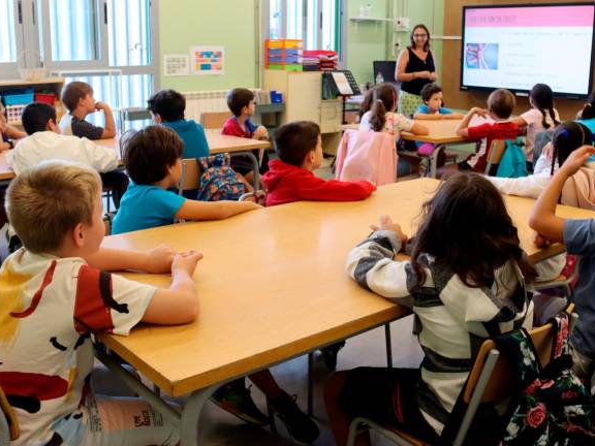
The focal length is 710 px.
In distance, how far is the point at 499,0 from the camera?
8238mm

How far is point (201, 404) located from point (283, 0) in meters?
6.82

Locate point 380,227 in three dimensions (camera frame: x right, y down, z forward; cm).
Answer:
(25, 1, 213)

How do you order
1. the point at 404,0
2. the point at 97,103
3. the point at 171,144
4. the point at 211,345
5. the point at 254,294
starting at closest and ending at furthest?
1. the point at 211,345
2. the point at 254,294
3. the point at 171,144
4. the point at 97,103
5. the point at 404,0

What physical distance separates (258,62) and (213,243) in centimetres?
562

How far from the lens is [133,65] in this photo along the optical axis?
6624 millimetres

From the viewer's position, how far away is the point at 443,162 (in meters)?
5.69

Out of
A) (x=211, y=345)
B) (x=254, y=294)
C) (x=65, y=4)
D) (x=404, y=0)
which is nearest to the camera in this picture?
(x=211, y=345)

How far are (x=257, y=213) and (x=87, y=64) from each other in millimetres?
4461

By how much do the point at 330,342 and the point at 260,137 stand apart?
346cm

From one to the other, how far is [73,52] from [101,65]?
286 mm

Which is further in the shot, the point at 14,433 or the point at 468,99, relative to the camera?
the point at 468,99

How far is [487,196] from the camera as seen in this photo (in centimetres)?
159

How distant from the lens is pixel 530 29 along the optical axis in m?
7.92

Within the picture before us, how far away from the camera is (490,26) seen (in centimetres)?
825

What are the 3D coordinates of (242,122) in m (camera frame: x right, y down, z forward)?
(-0.39, -0.70, 4.97)

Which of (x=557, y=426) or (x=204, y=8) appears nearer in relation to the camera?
(x=557, y=426)

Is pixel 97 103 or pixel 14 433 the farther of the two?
pixel 97 103

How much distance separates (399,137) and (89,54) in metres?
3.08

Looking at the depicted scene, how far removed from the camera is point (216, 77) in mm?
7137

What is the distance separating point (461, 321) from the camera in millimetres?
1599

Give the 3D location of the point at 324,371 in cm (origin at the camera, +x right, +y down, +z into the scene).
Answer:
(11, 60, 291)

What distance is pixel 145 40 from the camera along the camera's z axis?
21.9ft
